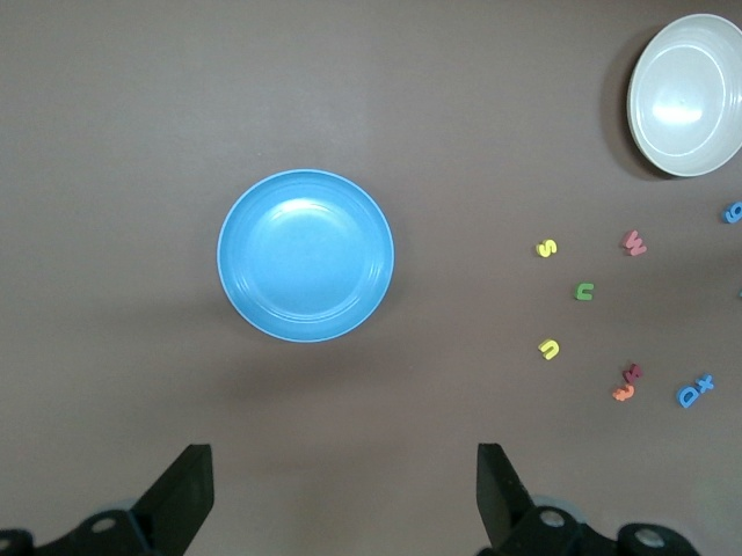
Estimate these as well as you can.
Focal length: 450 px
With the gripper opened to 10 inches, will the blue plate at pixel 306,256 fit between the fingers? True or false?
true
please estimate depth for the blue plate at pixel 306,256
It's about 52.6 centimeters away.
